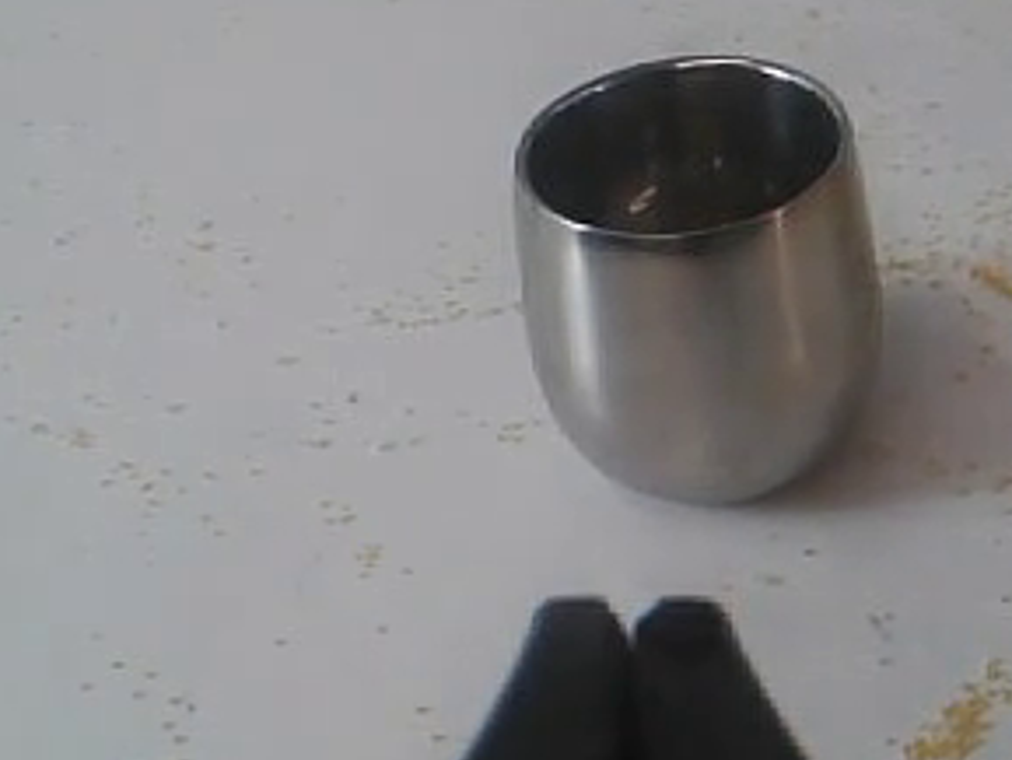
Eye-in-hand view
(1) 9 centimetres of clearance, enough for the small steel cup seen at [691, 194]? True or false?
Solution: True.
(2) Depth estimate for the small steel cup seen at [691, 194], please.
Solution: Approximately 36.7 centimetres.
